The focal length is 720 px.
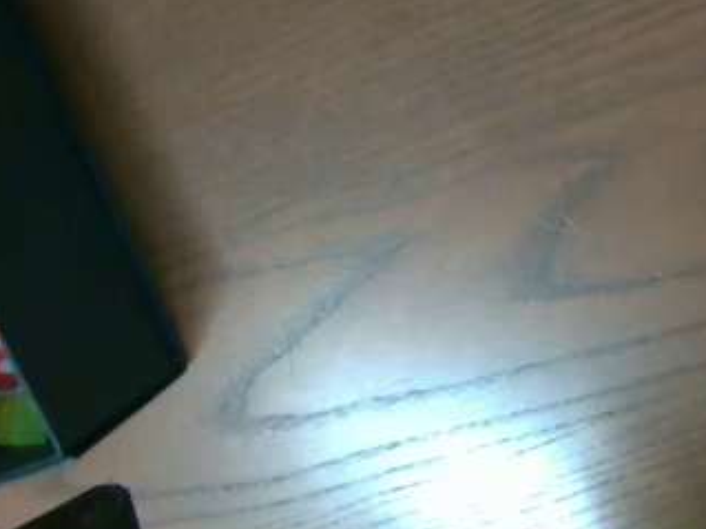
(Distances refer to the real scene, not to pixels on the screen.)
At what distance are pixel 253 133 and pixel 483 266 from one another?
0.335 ft

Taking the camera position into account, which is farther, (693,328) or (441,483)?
(441,483)

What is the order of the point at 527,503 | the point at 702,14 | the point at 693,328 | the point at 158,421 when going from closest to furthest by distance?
the point at 702,14, the point at 693,328, the point at 527,503, the point at 158,421

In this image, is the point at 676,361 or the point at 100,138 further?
the point at 100,138

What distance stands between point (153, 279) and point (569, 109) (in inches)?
7.08

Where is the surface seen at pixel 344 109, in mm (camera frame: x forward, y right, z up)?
(276, -2, 58)

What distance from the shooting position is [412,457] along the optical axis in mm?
301

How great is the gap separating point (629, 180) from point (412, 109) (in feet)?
0.28

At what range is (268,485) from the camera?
32.1 cm

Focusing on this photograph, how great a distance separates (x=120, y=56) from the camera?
293 mm

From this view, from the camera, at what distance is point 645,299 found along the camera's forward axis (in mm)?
263

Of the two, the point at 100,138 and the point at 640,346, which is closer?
the point at 640,346

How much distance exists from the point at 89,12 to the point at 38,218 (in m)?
0.08

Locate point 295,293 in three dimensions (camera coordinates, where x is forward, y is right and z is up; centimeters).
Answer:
(29.7, -2.2, -1.2)

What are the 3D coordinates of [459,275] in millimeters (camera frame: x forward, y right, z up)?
(279, 42, -4)

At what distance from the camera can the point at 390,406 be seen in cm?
29.8

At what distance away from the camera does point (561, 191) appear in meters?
0.26

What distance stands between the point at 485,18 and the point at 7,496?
297 mm

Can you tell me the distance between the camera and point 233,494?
0.33 metres

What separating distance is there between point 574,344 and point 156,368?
164 millimetres

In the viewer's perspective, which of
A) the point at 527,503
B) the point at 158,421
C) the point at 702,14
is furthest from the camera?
the point at 158,421

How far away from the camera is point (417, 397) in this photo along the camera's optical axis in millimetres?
295

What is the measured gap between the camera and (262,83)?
11.08 inches
